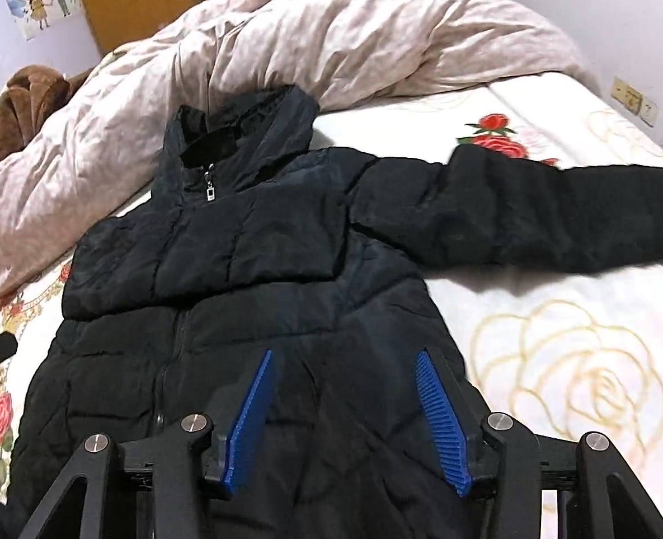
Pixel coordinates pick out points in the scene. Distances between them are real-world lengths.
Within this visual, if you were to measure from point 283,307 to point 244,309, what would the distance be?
4.0 cm

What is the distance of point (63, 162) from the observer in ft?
1.56

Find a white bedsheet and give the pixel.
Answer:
(598, 341)

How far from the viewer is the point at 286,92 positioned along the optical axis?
484 millimetres

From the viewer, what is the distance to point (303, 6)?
1.614ft

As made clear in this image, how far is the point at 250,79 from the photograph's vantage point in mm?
553

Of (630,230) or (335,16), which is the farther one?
(335,16)

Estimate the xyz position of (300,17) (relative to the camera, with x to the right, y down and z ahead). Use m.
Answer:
(-0.060, -0.451, 0.495)

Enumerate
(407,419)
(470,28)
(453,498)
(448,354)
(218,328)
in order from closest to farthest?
(453,498) < (407,419) < (448,354) < (218,328) < (470,28)

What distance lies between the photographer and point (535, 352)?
240mm

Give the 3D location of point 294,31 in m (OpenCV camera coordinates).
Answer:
(-0.070, -0.422, 0.502)

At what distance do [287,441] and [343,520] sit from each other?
0.226ft

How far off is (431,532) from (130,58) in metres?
0.93

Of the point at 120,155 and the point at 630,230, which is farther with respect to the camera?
the point at 120,155

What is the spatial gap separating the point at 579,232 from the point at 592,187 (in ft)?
0.23

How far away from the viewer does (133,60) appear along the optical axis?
0.58 meters

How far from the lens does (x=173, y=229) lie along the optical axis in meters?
0.38

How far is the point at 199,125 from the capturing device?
554 mm
